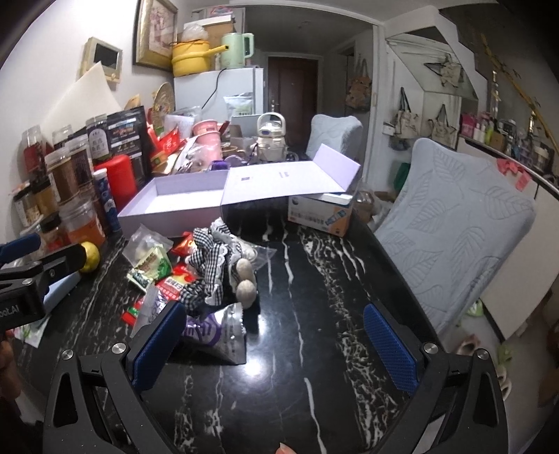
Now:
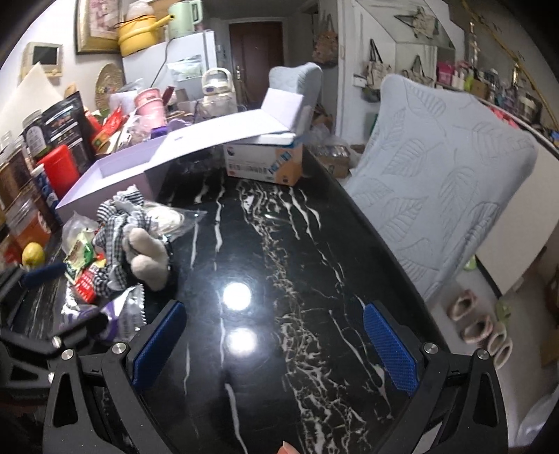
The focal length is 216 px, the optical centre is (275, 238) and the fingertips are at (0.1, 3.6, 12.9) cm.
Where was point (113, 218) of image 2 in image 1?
[216, 246]
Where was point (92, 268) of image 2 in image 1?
[168, 281]
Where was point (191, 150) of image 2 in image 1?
[265, 196]
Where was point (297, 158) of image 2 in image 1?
[348, 215]
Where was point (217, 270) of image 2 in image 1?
[292, 298]
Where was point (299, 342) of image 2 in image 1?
[354, 350]
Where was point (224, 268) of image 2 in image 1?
[298, 297]
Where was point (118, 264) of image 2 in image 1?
[220, 284]
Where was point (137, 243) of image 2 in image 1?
[243, 271]
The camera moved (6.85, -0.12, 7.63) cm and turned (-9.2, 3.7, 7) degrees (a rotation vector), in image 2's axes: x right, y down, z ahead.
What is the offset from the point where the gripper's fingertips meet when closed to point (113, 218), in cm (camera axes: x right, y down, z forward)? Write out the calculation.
Same point in image 1: (216, 246)
Lens distortion: too large to triangulate
Estimated depth: about 16.2 cm
Right of the camera: about -15.4 cm
Down from the camera: about -1.9 cm
From the fingertips = (right, down, depth) - fingertips = (-15.4, -1.9, 16.2) - (0.1, 3.6, 12.9) = (-15.5, -5.5, 3.3) cm
Between the fingers? no
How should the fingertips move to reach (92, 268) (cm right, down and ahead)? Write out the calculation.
Same point in image 1: (168, 281)
Lens distortion: too large to triangulate
Estimated depth: about 19.8 cm
Right of the camera: about -23.3 cm
Down from the camera: about 3.9 cm
From the fingertips = (right, down, depth) - fingertips = (-23.3, 3.9, 19.8) - (0.1, 3.6, 12.9) = (-23.4, 0.3, 6.9) cm
Between the fingers? no
